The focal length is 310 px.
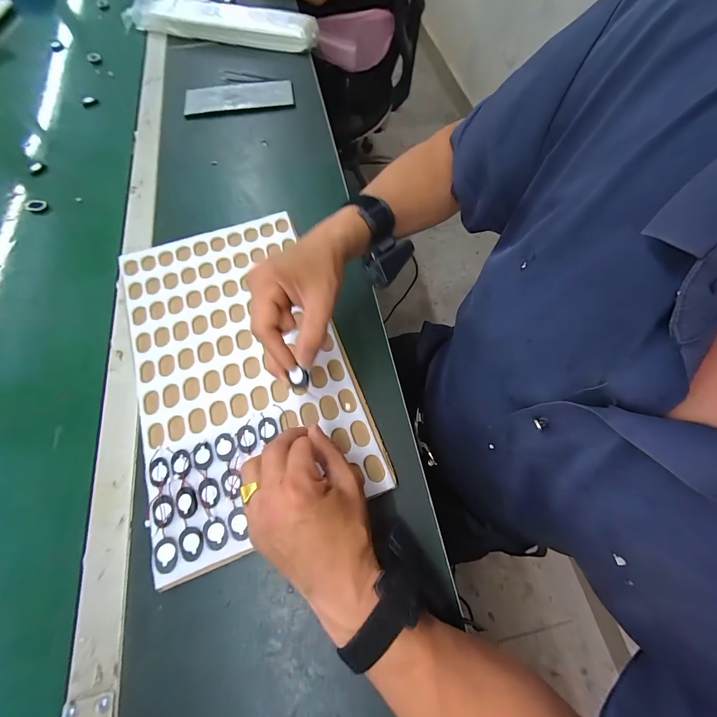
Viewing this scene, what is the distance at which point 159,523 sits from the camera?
0.292 metres

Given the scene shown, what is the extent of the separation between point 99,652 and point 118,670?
2.3cm

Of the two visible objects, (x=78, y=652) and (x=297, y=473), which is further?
(x=78, y=652)

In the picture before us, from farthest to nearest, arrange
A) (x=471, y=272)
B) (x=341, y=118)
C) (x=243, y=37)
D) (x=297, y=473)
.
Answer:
(x=471, y=272) → (x=341, y=118) → (x=243, y=37) → (x=297, y=473)

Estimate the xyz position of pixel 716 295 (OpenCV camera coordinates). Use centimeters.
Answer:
(13.0, -2.3, 11.1)

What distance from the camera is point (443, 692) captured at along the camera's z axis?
0.655ft

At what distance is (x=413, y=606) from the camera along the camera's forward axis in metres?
0.222

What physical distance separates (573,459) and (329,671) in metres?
0.271

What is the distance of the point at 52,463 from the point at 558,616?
1.182m

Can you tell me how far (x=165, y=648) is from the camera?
10.61 inches

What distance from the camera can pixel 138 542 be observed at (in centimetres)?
30.0

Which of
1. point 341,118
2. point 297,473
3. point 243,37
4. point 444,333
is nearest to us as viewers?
point 297,473

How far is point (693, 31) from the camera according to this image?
136mm

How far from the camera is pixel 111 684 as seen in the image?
0.260 meters

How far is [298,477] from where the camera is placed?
22.0 cm

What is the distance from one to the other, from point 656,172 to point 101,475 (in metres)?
0.495

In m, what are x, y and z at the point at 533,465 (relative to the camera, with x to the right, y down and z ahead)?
(0.131, 0.080, 0.230)

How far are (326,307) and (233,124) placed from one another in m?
0.495

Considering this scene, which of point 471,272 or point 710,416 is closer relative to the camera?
point 710,416

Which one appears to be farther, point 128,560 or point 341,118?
point 341,118

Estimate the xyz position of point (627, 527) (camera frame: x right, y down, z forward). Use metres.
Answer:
(0.147, 0.092, 0.166)

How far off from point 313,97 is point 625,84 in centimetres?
58.5

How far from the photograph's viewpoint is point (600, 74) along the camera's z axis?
166 millimetres
